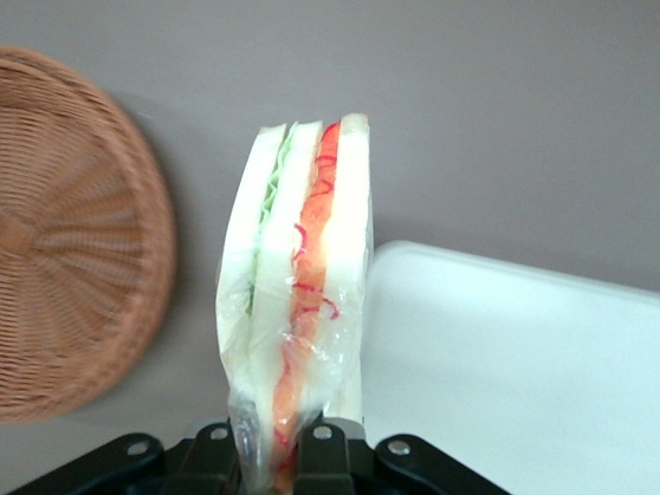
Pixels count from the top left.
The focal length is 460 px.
1. Which of the two, point column 590, row 327 or point column 284, row 215, is further from the camera?
point column 590, row 327
2. Work out how far point column 626, row 122 is from the camera's viewpoint. (in centimeters)
about 38.8 centimeters
3. What is the distance between the camera and point column 127, row 223 in centimeters?
about 38.1 centimeters
4. What's the camera's distance to point column 1, row 330 in centimeters?
about 39.1 centimeters
5. how far away is point column 140, row 229 from the camera in this shot
(in centimeters)
about 38.0 centimeters
6. What is the Euclidean distance between point column 653, row 349 and point column 626, row 122 in centimeters?
about 19.7 centimeters
